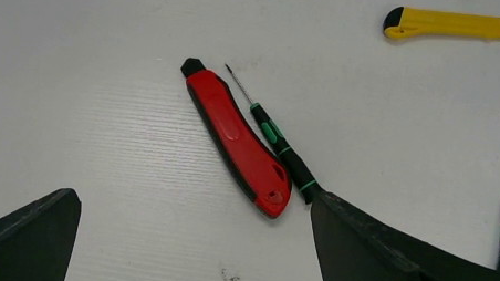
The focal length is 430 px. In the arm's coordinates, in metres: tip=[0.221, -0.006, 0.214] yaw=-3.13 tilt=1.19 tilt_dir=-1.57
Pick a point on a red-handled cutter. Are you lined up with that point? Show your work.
Red-handled cutter: at (237, 138)
Spot straight below the gripper: (196, 250)
Gap right in the image ≈ 0.031 m
Gap up in the image ≈ 0.085 m
Image right, in the arm's axes = (cos(yaw), sin(yaw)) = (cos(-3.13), sin(-3.13)) = (-1.000, -0.012)
Image up, in the arm's axes = (-sin(yaw), cos(yaw)) = (0.012, -1.000)
Move = gap right × image right + gap up × image up = 0.031 × (-1.000, -0.012) + 0.085 × (0.012, -1.000) = (-0.030, -0.085) m
New position = tip + move = (0.221, -0.006) + (-0.030, -0.085) = (0.191, -0.091) m
Distance to move = √((-0.030)² + (-0.085)²) = 0.090 m
Lined up (within 0.02 m)? 0.090 ≥ 0.02, so no
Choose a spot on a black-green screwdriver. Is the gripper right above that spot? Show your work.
Black-green screwdriver: at (279, 144)
Spot straight below the gripper: (196, 250)
Gap right in the image ≈ 0.066 m
Gap up in the image ≈ 0.083 m
Image right, in the arm's axes = (cos(yaw), sin(yaw)) = (cos(-3.13), sin(-3.13)) = (-1.000, -0.012)
Image up, in the arm's axes = (-sin(yaw), cos(yaw)) = (0.012, -1.000)
Move = gap right × image right + gap up × image up = 0.066 × (-1.000, -0.012) + 0.083 × (0.012, -1.000) = (-0.065, -0.084) m
New position = tip + move = (0.221, -0.006) + (-0.065, -0.084) = (0.156, -0.090) m
Distance to move = √((-0.065)² + (-0.084)²) = 0.106 m
Lined up (within 0.02 m)? 0.106 ≥ 0.02, so no
